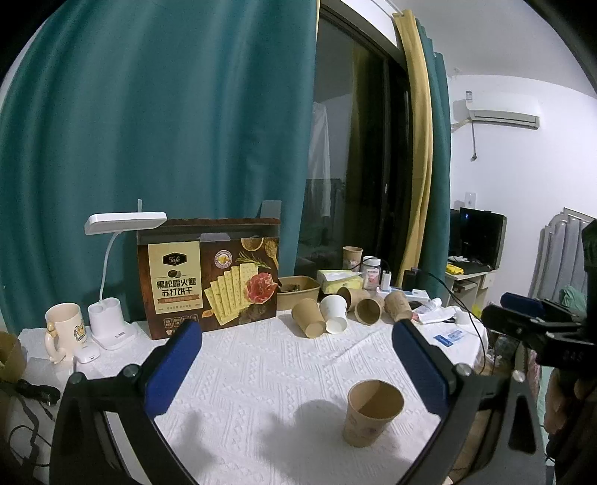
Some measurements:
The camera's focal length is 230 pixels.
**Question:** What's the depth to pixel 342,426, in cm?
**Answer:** 27 centimeters

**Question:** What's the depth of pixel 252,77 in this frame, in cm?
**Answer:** 50 centimeters

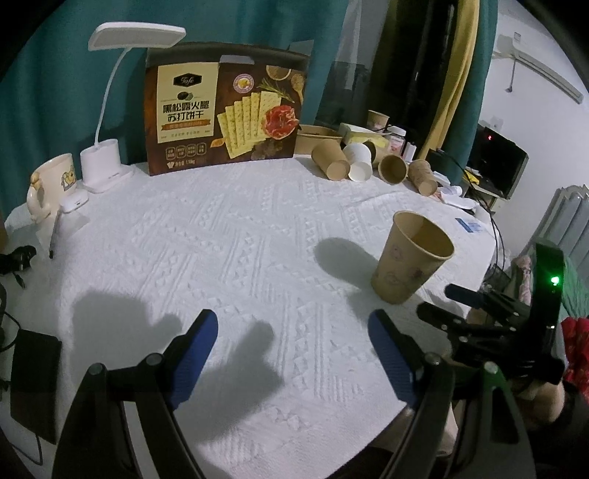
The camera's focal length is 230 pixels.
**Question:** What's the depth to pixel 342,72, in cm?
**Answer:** 109 centimeters

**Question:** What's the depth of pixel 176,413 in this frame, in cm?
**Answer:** 12 centimeters

